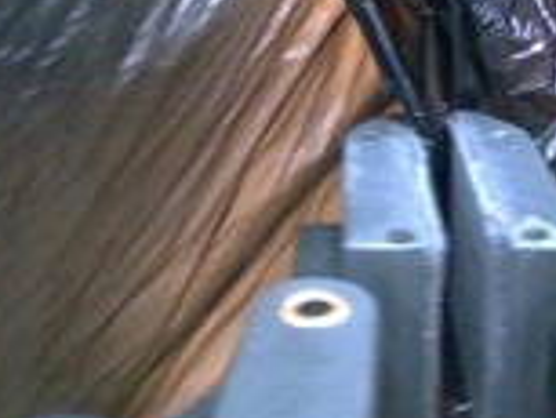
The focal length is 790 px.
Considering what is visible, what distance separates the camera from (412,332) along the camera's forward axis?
8.2 cm

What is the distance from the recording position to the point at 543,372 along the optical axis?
0.263ft

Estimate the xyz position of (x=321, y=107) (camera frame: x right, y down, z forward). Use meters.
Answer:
(0.008, -0.018, 0.138)

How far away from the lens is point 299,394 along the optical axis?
62 mm

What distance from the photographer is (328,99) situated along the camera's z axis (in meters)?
0.137

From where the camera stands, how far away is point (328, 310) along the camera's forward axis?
0.071m

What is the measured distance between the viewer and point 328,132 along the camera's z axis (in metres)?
0.138

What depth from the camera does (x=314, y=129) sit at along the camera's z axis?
0.454 ft

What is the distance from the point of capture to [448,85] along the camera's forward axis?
0.437 feet

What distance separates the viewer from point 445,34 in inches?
5.13
